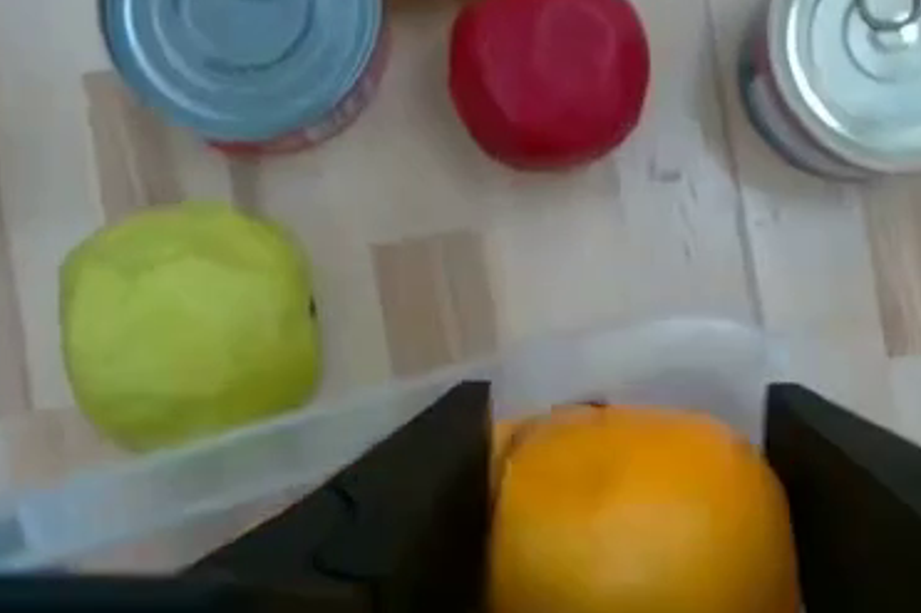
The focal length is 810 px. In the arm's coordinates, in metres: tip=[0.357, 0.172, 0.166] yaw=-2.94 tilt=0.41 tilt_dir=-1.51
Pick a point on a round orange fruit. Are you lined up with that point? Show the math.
Round orange fruit: at (636, 557)
Spot straight below the gripper: (629, 415)
Offset right in the picture ≈ -0.003 m
Offset up in the picture ≈ -0.012 m
Picture right, in the arm's axes = (cos(yaw), sin(yaw)) = (cos(-2.94), sin(-2.94)) = (-0.980, -0.200)
Picture up, in the arm's axes = (-sin(yaw), cos(yaw)) = (0.200, -0.980)
Move = offset right * picture right + offset up * picture up = -0.003 * (-0.980, -0.200) + (-0.012) * (0.200, -0.980) = (0.001, 0.012) m
Goal = tip + move = (0.357, 0.172) + (0.001, 0.012) = (0.358, 0.184) m
Length of the move = sqrt(0.001^2 + 0.012^2) = 0.012 m
Lined up (within 0.02 m)? 0.012 < 0.02, so yes
